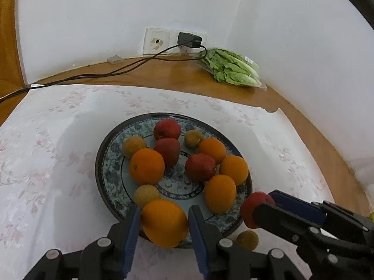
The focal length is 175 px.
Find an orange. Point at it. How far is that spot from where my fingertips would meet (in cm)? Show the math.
Where the fingertips would meet: pixel (162, 209), depth ≈ 13.1 cm
Orange: pixel (164, 222), depth ≈ 11.3 cm
Ahead = object depth - fingertip depth = 11.3 - 13.1 = -1.8 cm
Right of the fingertips ≈ 0.2 cm
Down from the fingertips ≈ 0.5 cm
Straight-line distance = sqrt(ahead^2 + right^2 + down^2) = sqrt((-1.8)^2 + 0.2^2 + 0.5^2) = 1.9 cm
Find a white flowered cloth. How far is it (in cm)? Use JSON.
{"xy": [27, 169], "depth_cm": 16.1}
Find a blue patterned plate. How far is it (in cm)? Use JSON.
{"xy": [111, 169], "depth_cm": 17.4}
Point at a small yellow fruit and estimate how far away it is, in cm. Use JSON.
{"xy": [248, 239], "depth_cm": 14.3}
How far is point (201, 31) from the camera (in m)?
0.481
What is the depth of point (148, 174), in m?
0.158
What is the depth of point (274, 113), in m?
0.374
